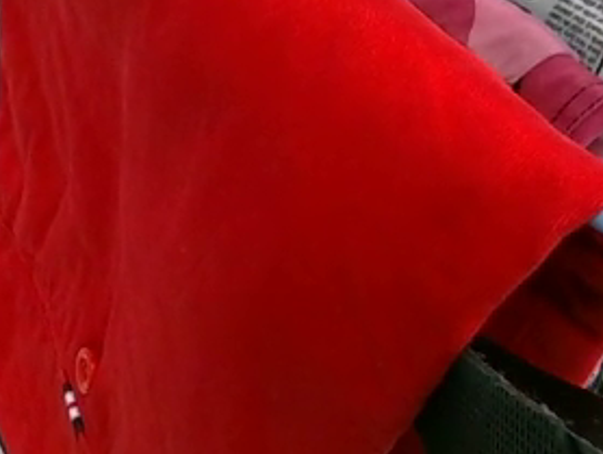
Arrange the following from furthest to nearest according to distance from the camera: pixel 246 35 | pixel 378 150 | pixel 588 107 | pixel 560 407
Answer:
pixel 588 107
pixel 246 35
pixel 378 150
pixel 560 407

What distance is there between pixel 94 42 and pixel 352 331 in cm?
10.5

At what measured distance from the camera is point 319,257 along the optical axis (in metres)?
0.13

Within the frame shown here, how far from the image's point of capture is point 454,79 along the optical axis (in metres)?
0.13

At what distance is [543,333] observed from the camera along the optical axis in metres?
0.13

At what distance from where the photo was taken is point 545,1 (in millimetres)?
372

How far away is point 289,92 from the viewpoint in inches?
5.38

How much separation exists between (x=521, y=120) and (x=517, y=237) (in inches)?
0.74

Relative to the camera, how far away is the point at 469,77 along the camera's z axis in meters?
0.13

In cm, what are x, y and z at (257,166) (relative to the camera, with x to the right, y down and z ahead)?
(-0.8, -1.0, 14.0)

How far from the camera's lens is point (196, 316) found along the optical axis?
0.15 metres

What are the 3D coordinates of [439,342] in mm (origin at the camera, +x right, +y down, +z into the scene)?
(18, 16, 120)

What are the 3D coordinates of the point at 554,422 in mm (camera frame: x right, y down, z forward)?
(27, 21, 96)

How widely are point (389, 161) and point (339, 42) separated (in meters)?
0.02

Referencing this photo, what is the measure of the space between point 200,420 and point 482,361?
61 millimetres

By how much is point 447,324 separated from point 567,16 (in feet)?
0.91

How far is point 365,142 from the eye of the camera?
0.416 ft

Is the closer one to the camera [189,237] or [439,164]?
[439,164]

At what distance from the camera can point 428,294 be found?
0.12 metres

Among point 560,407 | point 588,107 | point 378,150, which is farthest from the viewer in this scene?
point 588,107

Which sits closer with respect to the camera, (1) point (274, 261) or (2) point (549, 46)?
(1) point (274, 261)

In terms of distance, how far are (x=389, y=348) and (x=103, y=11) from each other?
106 millimetres
